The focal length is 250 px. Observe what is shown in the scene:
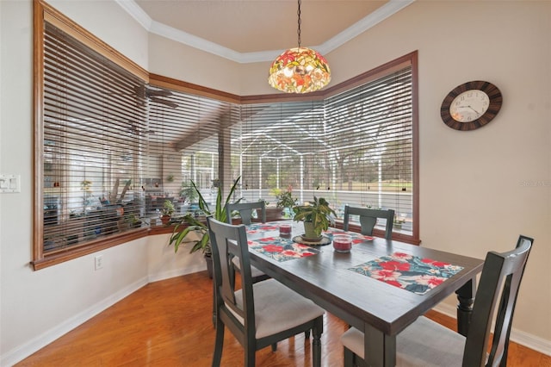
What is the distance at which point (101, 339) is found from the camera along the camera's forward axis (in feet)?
5.88

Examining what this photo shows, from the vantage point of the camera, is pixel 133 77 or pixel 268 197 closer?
pixel 133 77

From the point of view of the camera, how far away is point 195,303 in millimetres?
2297

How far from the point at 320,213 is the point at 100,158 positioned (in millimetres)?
2007

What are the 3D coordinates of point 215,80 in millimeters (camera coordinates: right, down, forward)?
(-779, -1340, 3199)

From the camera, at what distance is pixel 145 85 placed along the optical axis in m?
2.73

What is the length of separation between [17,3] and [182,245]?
2.40m

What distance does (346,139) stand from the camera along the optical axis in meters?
2.97

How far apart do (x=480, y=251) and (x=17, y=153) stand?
11.0ft

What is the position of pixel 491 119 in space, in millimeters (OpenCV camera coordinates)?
(1594, -474, 1815)

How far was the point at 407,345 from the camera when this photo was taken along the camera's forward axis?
41.1 inches

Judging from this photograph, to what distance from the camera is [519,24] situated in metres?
1.70

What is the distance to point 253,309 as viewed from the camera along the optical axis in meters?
1.19

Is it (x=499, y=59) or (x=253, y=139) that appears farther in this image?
(x=253, y=139)

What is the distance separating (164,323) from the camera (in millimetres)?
1988

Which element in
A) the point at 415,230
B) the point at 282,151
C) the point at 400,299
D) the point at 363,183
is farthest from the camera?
the point at 282,151

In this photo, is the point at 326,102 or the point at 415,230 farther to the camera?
the point at 326,102

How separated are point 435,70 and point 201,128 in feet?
8.38

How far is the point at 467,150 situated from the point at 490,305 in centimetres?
162

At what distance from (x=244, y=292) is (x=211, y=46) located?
3.03m

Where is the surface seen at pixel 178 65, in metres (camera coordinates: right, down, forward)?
(-1.15, -1.41, 2.92)

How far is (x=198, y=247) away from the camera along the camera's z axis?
109 inches

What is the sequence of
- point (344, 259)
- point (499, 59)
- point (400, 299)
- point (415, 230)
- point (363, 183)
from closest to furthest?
1. point (400, 299)
2. point (344, 259)
3. point (499, 59)
4. point (415, 230)
5. point (363, 183)
